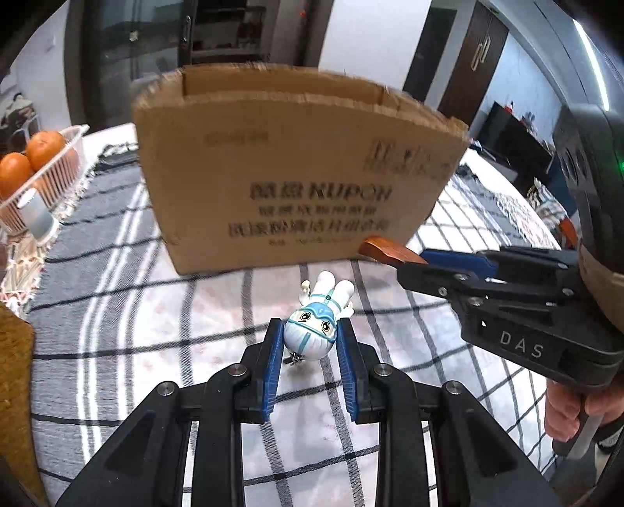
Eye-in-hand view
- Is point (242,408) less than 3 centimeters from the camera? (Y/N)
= N
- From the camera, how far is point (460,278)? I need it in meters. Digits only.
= 0.106
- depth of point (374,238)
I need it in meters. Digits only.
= 0.156
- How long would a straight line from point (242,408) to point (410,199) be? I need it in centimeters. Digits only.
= 18.6
